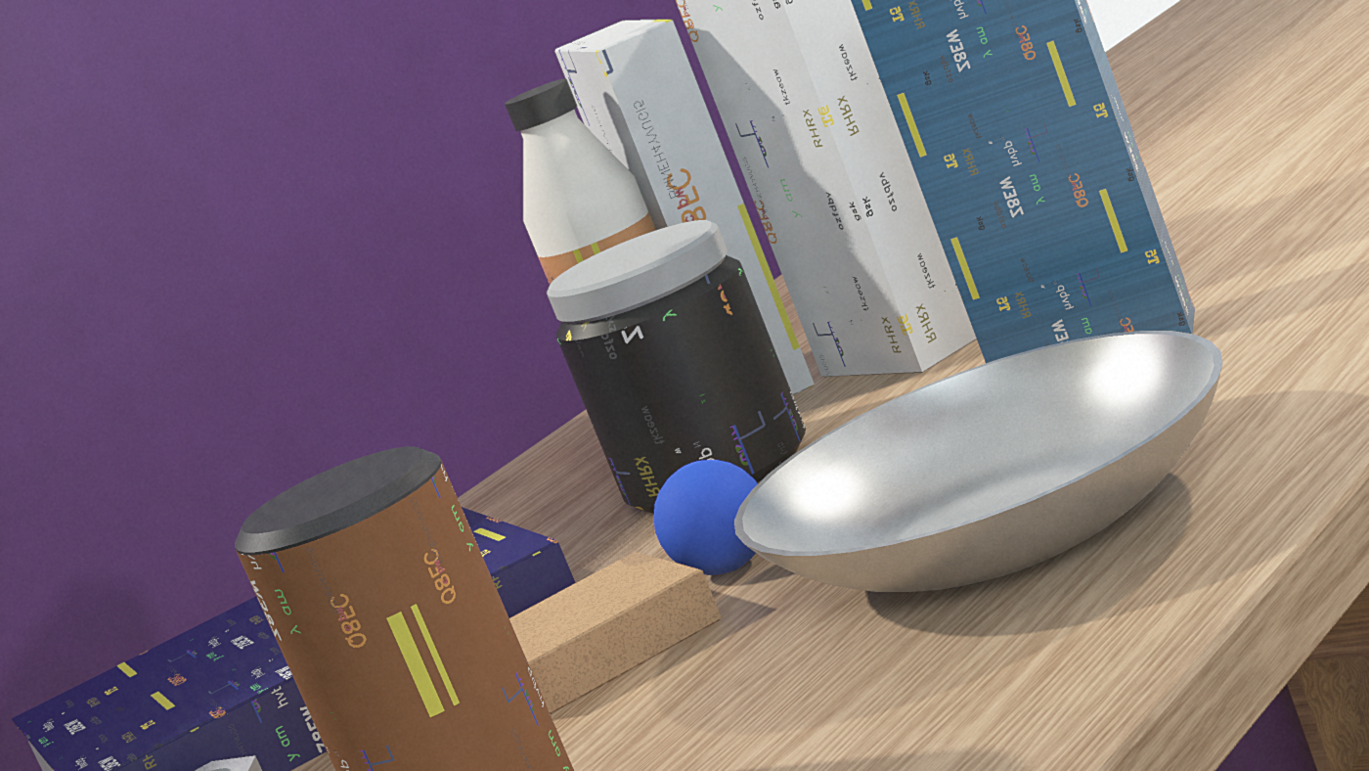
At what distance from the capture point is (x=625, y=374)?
1026 millimetres

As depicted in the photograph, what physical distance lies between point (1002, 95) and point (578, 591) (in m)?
0.258

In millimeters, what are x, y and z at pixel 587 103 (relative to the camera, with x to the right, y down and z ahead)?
(-45, -131, 1177)

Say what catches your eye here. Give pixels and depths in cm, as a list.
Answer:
- bowl (987, 465): 92.0 cm
- box (611, 624): 87.9 cm

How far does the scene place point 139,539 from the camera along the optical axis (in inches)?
54.43

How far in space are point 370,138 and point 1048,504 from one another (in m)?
0.847

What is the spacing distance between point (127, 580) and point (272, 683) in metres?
0.478

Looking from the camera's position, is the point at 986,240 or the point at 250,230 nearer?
the point at 986,240

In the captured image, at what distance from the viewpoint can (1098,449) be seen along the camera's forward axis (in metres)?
0.895

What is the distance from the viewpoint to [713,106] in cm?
179.1

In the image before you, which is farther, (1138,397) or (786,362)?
(786,362)

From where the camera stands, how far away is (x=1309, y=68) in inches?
55.11

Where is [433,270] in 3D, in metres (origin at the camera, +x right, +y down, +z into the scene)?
(-0.156, -0.071, 1.571)

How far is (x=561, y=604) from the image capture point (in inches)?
36.04

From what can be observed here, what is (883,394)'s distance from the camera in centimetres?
109.8

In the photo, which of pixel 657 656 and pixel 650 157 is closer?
pixel 657 656

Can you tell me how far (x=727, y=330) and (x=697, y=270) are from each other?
2.7 cm

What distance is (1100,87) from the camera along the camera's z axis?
3.214ft
